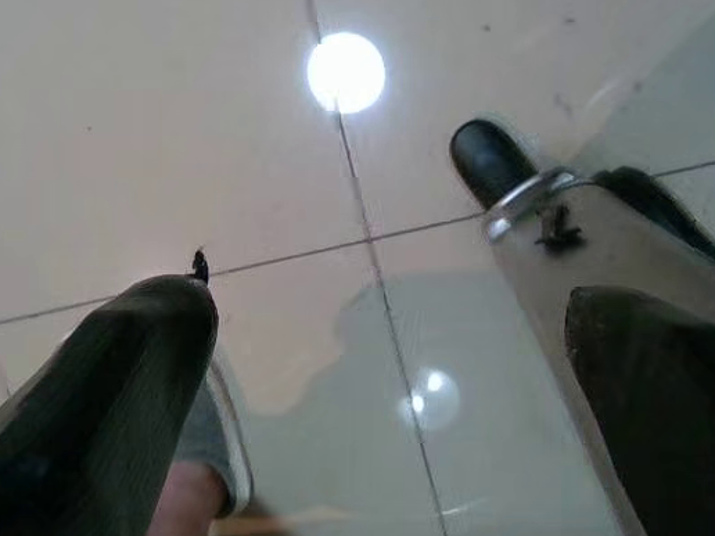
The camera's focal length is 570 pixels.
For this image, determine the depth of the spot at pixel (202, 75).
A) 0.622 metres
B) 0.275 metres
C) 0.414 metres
A
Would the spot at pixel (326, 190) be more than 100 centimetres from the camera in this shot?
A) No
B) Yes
A
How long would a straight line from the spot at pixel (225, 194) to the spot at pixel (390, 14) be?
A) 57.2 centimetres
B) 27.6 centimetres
B
